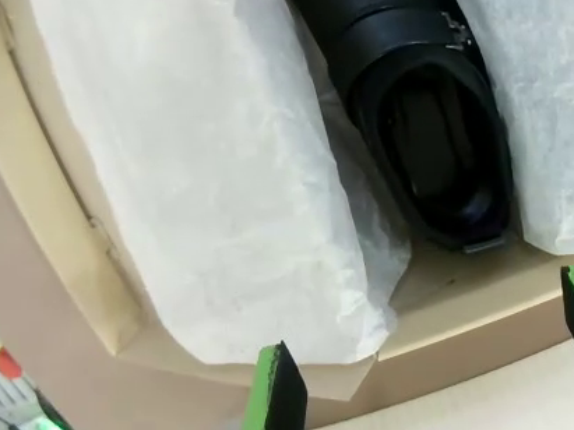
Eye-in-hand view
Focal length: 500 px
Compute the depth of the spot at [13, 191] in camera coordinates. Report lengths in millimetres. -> 322 mm
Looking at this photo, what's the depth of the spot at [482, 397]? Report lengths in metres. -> 0.381 m
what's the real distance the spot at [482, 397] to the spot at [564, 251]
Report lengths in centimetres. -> 19.9 cm
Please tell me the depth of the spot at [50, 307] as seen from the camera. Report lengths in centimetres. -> 41.4 cm
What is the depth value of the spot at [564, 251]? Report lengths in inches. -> 9.2 in
